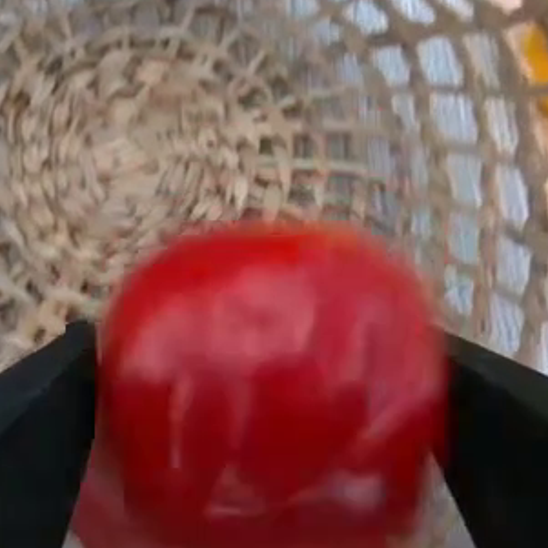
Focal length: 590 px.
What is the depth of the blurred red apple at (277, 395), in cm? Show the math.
Real span ≈ 5.3 cm
Opposite edges: (97, 395), (445, 395)
Span in the image = 445 - 97 = 348 px
Distance from the camera = focal length * real span / span in the image = 590 * 5.3 / 348 = 9.0 cm
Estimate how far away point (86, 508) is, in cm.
9.5
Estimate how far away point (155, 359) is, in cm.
8.5
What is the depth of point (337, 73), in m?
0.27
